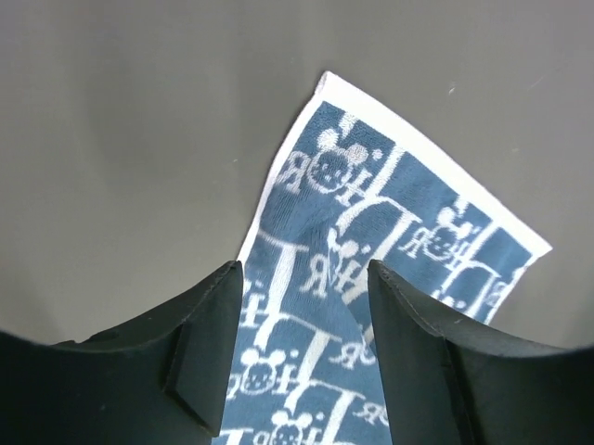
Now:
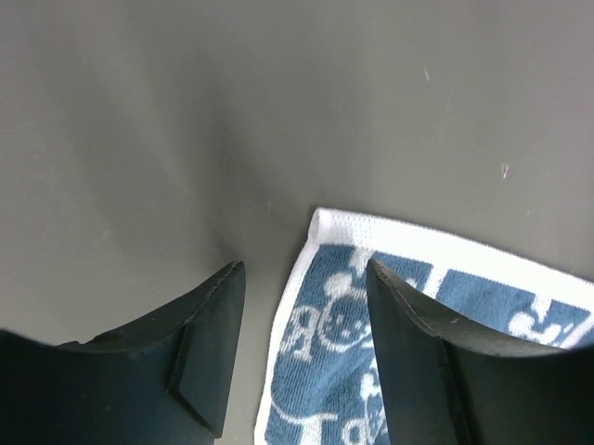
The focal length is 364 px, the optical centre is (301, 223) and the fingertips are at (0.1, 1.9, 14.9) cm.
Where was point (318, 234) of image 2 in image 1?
[323, 90]
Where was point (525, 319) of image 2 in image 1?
[450, 213]
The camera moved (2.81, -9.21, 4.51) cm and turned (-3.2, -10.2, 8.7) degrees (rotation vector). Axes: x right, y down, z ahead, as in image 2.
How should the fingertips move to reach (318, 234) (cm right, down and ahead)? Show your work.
In image 1: (323, 90)
Lens distortion: small
With the camera's turn undone = (323, 90) rotated by (3.2, 10.2, -8.7) degrees = (367, 56)
Disparity in y = 56 - 234 = -178 px
Pixels from centre = 56 - 223 = -167 px
Depth = (focal length * move down - pixels from centre * move ahead) / disparity = (364 * (-9.21) - (-167) * 4.51) / (-178) = (-3352.44 - (-753.17)) / (-178) = -2599.27 / (-178) = 14.6 cm
Right of the camera = (x - centre x) * depth / focal length = (318 - 301) * 14.6 / 364 = 0.7 cm
Down from the camera = (y - centre y) * depth / focal length = (234 - 223) * 14.6 / 364 = 0.4 cm
Offset = (right, down, depth) - fingertips = (0.7, 0.4, 14.6) - (0.1, 1.9, 14.9) = (0.6, -1.5, -0.3) cm
Between the fingers? maybe
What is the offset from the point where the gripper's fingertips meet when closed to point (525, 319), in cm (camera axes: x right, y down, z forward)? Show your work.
In image 1: (450, 213)
Lens distortion: small
With the camera's turn undone = (450, 213) rotated by (3.2, 10.2, -8.7) degrees = (528, 161)
Disparity in y = 161 - 319 = -158 px
Pixels from centre = 161 - 223 = -62 px
Depth = (focal length * move down - pixels from centre * move ahead) / disparity = (364 * (-9.21) - (-62) * 4.51) / (-158) = (-3352.44 - (-279.62)) / (-158) = -3072.82 / (-158) = 19.4 cm
Right of the camera ~ 12.1 cm
Down from the camera ~ 5.2 cm
Offset = (right, down, depth) - fingertips = (12.1, 5.2, 19.4) - (0.1, 1.9, 14.9) = (12.0, 3.3, 4.5) cm
Between the fingers? no
